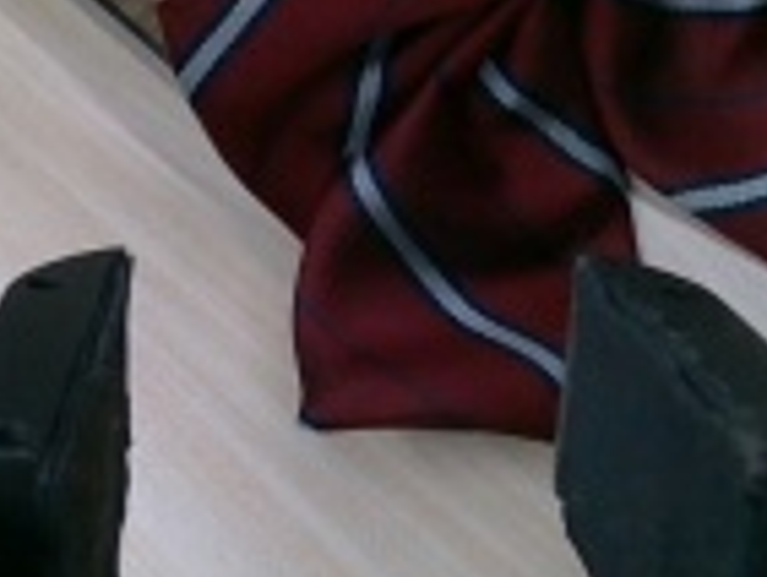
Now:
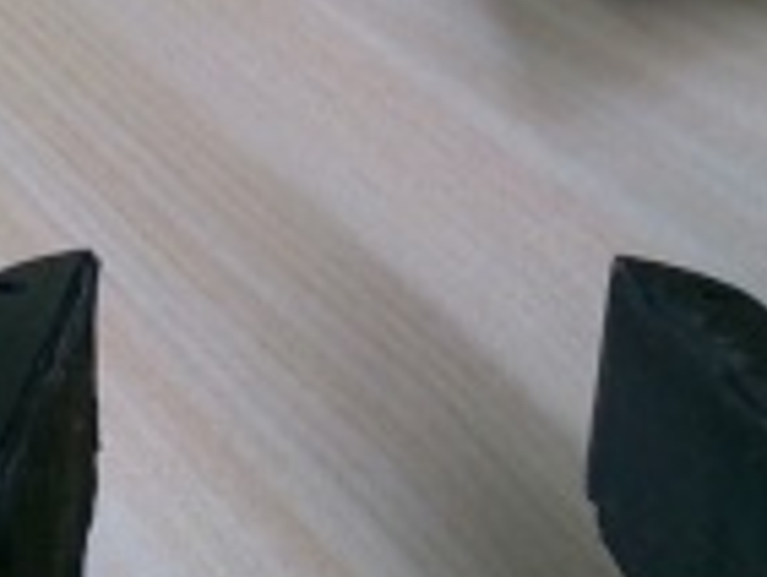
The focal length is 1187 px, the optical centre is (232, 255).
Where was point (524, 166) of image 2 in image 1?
[336, 562]
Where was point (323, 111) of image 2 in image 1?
[193, 497]
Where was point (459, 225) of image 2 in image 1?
out of view
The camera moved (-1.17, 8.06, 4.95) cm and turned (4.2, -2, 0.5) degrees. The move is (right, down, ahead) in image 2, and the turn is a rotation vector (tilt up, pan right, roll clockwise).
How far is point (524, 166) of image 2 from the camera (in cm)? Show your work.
Match in image 1: (336, 562)
Lens distortion: small
Corrected for the turn = (336, 562) rotated by (-4.2, 2, -0.5) degrees = (384, 657)
Shift in y = 657 − 166 = 491 px
Pixels from centre = 657 − 255 = 402 px
Depth = (focal length × move down − pixels from centre × move ahead) / shift = (1187 × 8.06 − 402 × 4.95) / 491 = (9567.22 − 1989.9) / 491 = 7577.32 / 491 = 15.4 cm
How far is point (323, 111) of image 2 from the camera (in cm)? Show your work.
Match in image 1: (193, 497)
Lens distortion: small
Corrected for the turn = (193, 497) rotated by (-4.2, 2, -0.5) degrees = (237, 589)
Shift in y = 589 − 111 = 478 px
Pixels from centre = 589 − 255 = 334 px
Depth = (focal length × move down − pixels from centre × move ahead) / shift = (1187 × 8.06 − 334 × 4.95) / 478 = (9567.22 − 1653.3) / 478 = 7913.92 / 478 = 16.6 cm
